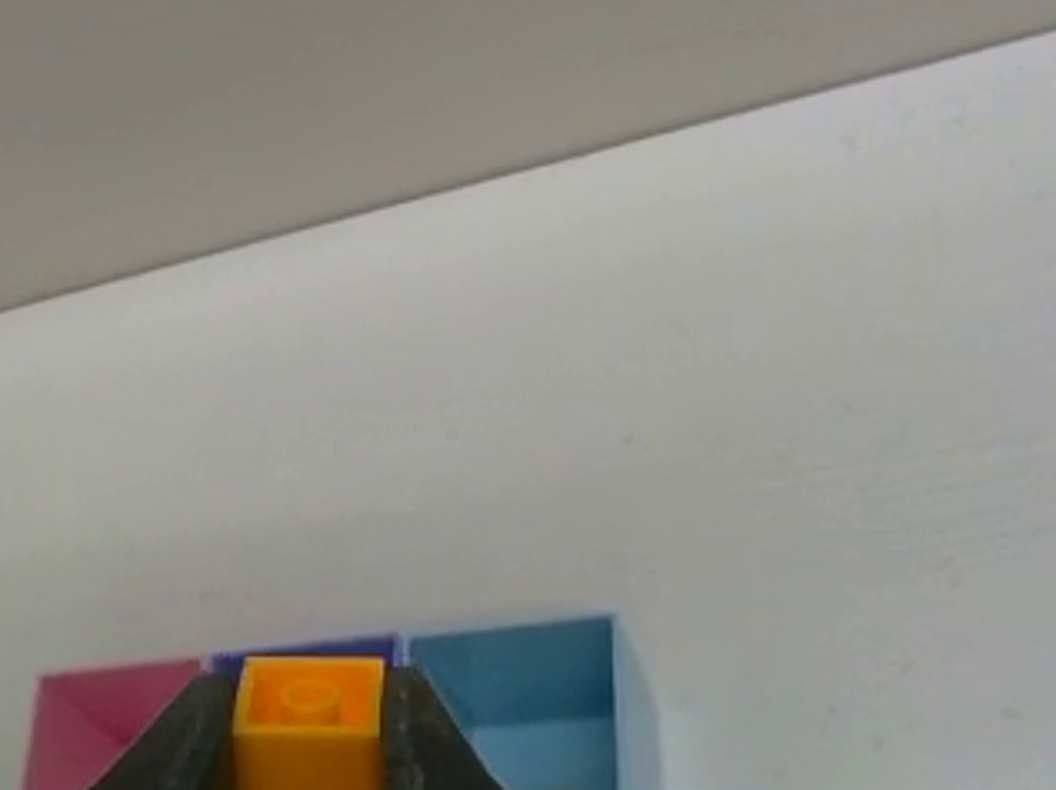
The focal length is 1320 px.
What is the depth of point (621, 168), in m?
0.60
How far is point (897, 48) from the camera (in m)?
0.56
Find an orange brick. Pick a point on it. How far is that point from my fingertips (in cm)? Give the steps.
Where the fingertips would meet: pixel (313, 700), depth ~ 14.9 cm
Orange brick: pixel (304, 711), depth ~ 12.9 cm
Ahead = object depth - fingertip depth = 12.9 - 14.9 = -2.0 cm
Right of the fingertips ~ 0.0 cm
Down from the fingertips ~ -0.1 cm
Distance = sqrt(ahead**2 + right**2 + down**2) = sqrt((-2.0)**2 + 0.0**2 + (-0.1)**2) = 2.0 cm
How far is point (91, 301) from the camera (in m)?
0.70
